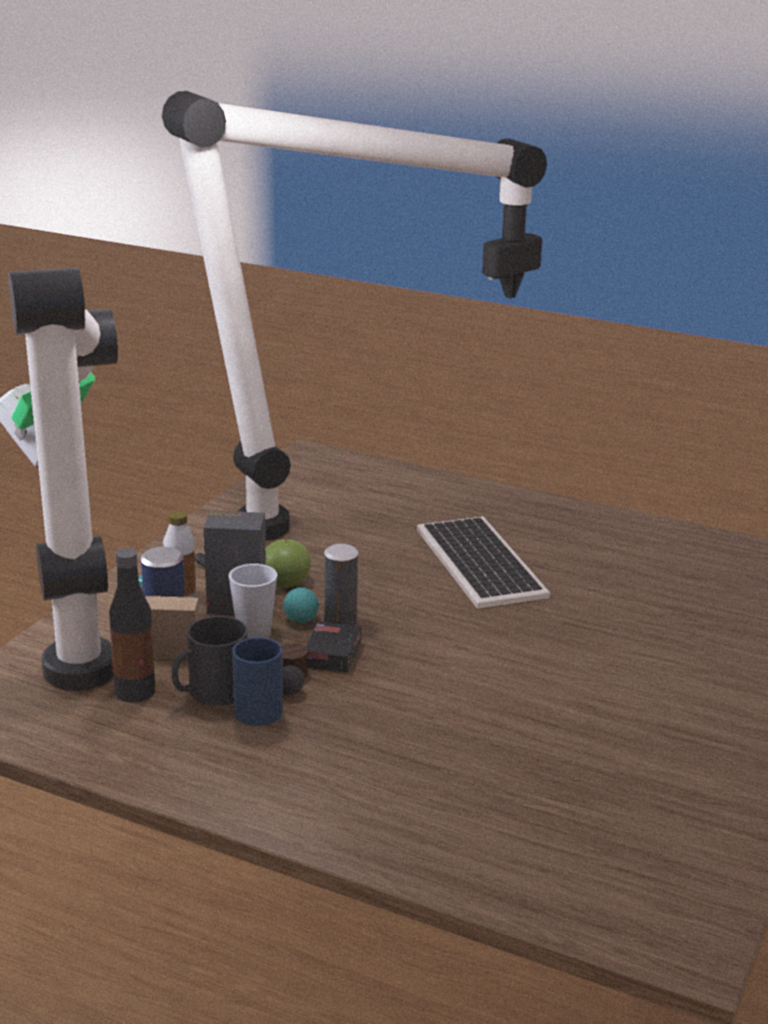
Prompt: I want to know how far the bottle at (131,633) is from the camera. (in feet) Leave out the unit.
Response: 7

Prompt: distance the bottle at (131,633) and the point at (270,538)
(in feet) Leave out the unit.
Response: 2

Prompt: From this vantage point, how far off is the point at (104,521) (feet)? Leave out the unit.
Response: 15

